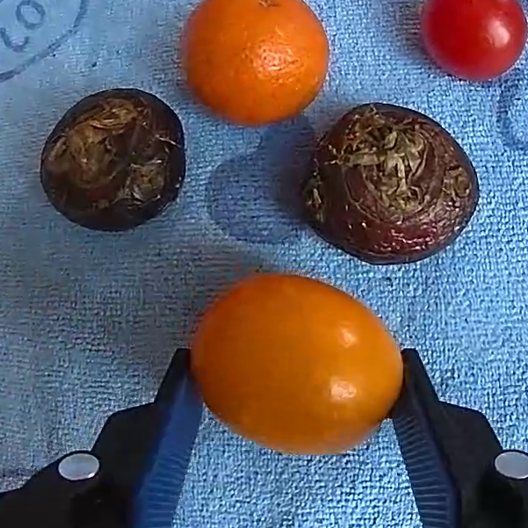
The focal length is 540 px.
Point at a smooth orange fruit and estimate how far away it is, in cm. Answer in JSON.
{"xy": [296, 362], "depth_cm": 10.0}
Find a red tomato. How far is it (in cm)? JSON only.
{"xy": [474, 25], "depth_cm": 12.4}
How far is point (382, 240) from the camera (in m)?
0.119
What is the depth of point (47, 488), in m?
0.069
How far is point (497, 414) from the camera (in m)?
0.117
